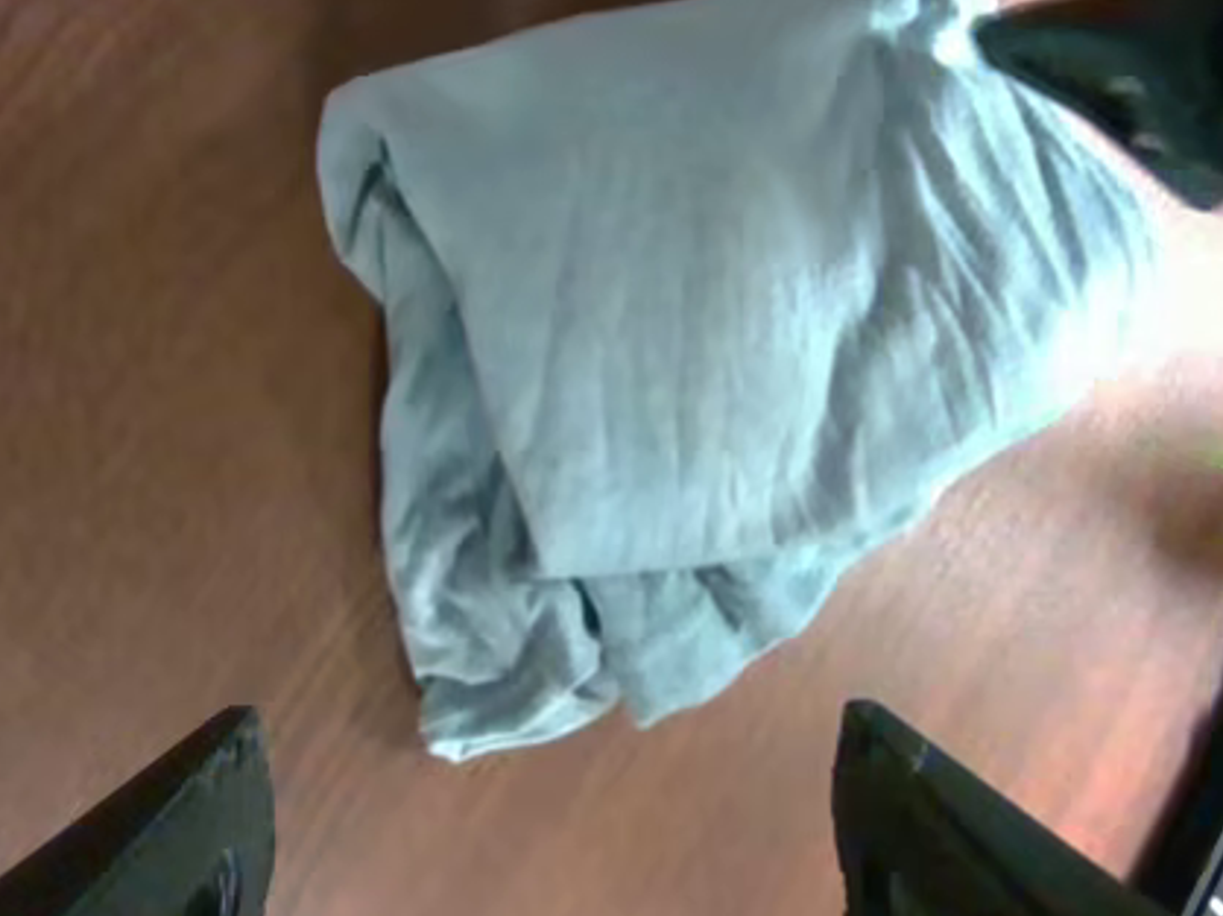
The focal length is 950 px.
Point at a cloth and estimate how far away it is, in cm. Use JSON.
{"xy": [741, 250], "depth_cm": 25.3}
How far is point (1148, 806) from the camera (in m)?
0.399
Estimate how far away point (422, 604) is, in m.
0.247
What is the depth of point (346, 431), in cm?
24.5
